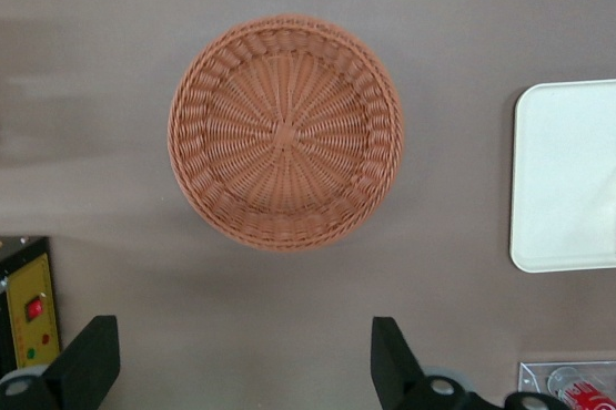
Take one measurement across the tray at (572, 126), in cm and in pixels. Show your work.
Real size: about 26.6 cm
Edges: (571, 82), (571, 269)
Size in the image = 269 - 82 = 187 px
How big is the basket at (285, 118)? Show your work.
Real size: about 29.3 cm
Edges: (285, 14), (285, 250)
Size in the image = 250 - 14 = 236 px
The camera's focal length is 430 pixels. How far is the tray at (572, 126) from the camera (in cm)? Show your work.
Distance = focal length * real size / size in the image = 430 * 26.6 / 187 = 61.2 cm
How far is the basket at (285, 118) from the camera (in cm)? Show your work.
Distance = focal length * real size / size in the image = 430 * 29.3 / 236 = 53.4 cm
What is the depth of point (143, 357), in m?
0.654
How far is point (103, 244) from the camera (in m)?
0.622
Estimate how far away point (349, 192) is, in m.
0.579
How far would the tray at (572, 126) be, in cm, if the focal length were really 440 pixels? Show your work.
Distance = focal length * real size / size in the image = 440 * 26.6 / 187 = 62.6 cm
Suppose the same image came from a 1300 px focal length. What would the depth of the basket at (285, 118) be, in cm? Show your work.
Distance = focal length * real size / size in the image = 1300 * 29.3 / 236 = 161.4 cm
